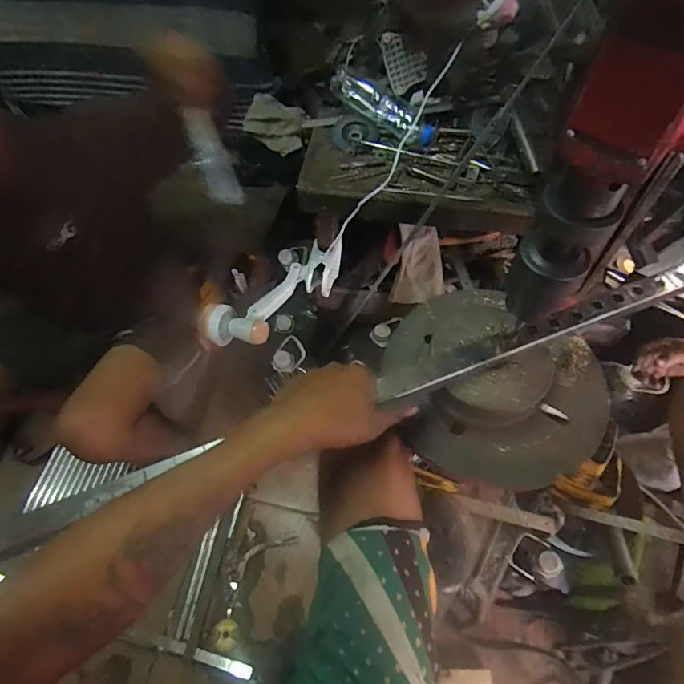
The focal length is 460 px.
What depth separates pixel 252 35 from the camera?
134.1 cm

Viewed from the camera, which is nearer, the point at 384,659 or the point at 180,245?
the point at 384,659

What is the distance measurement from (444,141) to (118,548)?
0.916 meters

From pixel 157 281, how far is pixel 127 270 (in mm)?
95

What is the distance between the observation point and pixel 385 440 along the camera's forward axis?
468 mm

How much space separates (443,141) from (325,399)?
745mm

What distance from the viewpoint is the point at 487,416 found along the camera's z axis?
1.624ft

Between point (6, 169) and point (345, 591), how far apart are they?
1149 mm

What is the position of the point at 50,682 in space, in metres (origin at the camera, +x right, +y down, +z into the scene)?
(-0.171, 0.199, 0.266)

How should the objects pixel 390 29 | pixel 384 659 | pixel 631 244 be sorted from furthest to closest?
pixel 390 29 > pixel 631 244 > pixel 384 659

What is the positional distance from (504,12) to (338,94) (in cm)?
37.1

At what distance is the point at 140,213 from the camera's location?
103.8 cm

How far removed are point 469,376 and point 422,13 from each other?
2.535ft

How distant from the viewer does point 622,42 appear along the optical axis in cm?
22.5

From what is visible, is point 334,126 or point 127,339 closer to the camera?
point 334,126

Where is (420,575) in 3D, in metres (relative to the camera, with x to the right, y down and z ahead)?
(0.075, 0.222, 0.435)

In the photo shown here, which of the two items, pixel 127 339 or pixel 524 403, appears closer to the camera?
pixel 524 403

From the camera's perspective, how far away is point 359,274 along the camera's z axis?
3.630 ft

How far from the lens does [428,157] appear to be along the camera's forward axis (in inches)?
35.63

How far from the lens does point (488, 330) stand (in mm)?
500

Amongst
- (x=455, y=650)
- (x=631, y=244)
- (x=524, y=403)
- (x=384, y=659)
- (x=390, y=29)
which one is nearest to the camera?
(x=384, y=659)

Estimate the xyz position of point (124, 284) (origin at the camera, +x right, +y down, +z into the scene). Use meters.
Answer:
(-0.526, -0.139, 1.107)

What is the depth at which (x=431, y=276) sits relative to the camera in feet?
3.594
